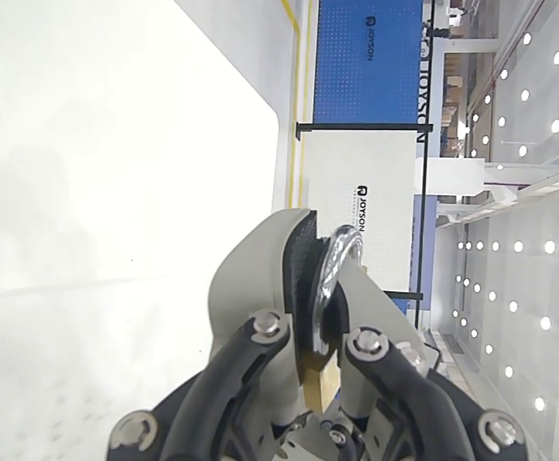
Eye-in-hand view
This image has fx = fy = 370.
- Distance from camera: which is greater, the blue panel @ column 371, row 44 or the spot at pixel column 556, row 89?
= spot at pixel column 556, row 89
